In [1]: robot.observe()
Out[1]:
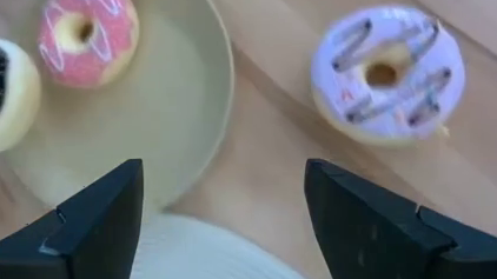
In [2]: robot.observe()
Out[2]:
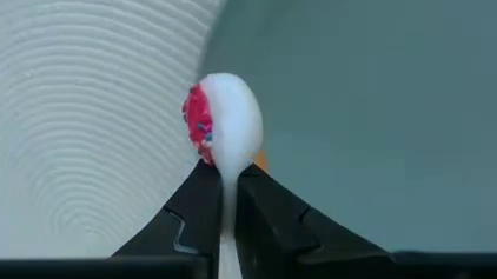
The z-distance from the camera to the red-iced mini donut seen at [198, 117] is 0.099 m.
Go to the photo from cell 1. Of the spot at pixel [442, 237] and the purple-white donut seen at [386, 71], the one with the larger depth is the purple-white donut seen at [386, 71].
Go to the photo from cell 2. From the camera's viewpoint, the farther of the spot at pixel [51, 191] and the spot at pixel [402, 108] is the spot at pixel [51, 191].
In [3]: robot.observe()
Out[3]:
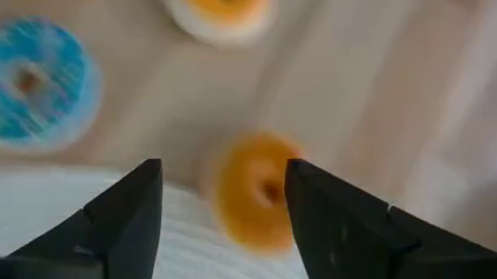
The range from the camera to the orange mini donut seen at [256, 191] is 0.153 m.
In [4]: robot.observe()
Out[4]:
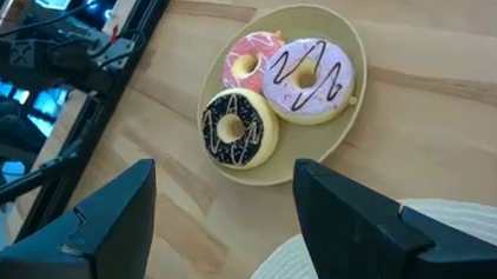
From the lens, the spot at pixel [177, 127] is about 0.507 m away.
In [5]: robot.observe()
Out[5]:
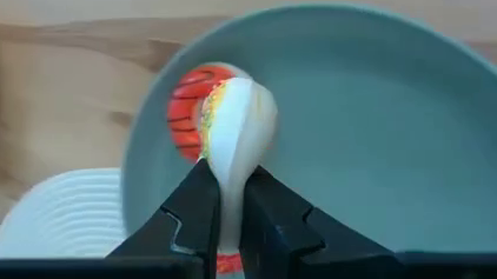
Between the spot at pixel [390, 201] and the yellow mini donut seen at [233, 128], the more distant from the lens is the spot at pixel [390, 201].
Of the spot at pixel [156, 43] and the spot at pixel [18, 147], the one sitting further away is the spot at pixel [18, 147].
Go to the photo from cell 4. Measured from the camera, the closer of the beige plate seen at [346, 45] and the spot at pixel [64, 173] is the beige plate seen at [346, 45].
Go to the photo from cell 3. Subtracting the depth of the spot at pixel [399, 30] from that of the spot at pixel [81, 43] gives -0.074 m.
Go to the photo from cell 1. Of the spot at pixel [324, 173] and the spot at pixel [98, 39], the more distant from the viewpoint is the spot at pixel [98, 39].
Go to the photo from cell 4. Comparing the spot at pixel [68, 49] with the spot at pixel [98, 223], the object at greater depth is the spot at pixel [68, 49].
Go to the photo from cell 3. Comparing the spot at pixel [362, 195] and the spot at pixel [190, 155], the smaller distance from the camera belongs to the spot at pixel [362, 195].
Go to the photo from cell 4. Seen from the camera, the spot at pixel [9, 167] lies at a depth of 1.634 m.
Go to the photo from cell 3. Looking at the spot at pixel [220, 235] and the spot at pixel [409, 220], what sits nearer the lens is the spot at pixel [409, 220].
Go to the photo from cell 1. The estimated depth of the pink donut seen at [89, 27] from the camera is 0.264 m.
